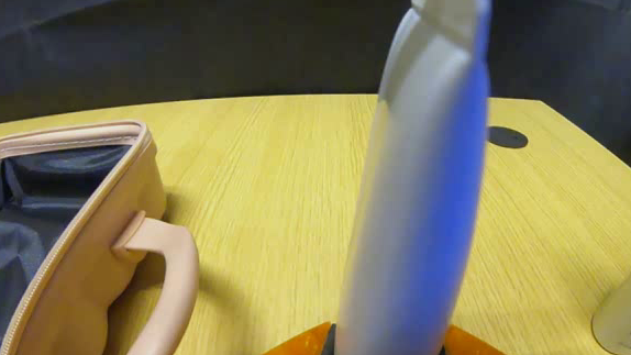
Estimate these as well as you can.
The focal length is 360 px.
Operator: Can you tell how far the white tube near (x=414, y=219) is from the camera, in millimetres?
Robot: Estimated at 69 millimetres.
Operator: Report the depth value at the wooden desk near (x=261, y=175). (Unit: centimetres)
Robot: Looks like 27.8 centimetres.
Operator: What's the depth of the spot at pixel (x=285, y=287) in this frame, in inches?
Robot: Looks like 7.0 inches.
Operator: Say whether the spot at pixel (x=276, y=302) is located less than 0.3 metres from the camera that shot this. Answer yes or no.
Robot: Yes.
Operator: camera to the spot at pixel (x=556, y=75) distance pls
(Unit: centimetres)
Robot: 38.6 centimetres, roughly.
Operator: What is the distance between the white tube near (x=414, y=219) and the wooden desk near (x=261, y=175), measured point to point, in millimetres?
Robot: 219 millimetres or so.
